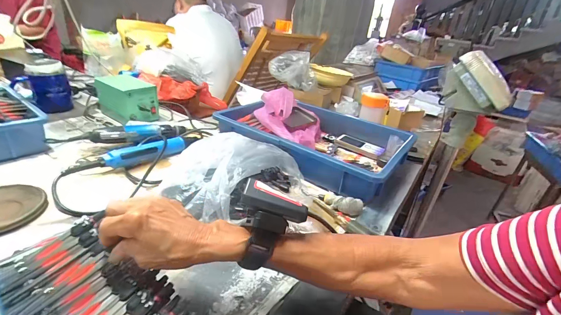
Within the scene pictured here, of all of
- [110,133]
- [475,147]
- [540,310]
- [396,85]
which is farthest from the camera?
[475,147]

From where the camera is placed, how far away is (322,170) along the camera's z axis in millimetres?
554

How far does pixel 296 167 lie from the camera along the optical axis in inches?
21.87

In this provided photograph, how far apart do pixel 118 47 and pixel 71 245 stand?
1.058m

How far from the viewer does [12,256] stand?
1.119 ft

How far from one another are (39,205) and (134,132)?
0.764 ft

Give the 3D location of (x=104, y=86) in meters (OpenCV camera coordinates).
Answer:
(-0.457, -0.184, 0.723)

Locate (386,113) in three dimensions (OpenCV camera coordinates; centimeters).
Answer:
(29.8, -12.2, 78.3)

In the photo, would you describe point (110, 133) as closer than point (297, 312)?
No

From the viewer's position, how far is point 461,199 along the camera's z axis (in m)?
1.813

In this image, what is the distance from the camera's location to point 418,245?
0.888 ft

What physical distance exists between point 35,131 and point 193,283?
0.485 meters

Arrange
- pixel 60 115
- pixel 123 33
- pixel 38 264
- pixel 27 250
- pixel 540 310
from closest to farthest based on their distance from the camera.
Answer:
pixel 540 310
pixel 38 264
pixel 27 250
pixel 60 115
pixel 123 33

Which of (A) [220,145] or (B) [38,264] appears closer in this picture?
(B) [38,264]

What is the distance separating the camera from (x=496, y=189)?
178.8 centimetres

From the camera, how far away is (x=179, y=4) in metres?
1.599

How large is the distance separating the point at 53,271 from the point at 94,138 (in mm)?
348

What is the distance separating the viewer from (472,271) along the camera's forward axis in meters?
0.224

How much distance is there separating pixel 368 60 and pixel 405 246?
144.6 cm

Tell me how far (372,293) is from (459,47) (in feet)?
8.344

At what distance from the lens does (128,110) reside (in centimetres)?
73.3

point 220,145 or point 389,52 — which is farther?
point 389,52

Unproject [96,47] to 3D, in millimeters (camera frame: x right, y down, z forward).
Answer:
(-711, -428, 1076)
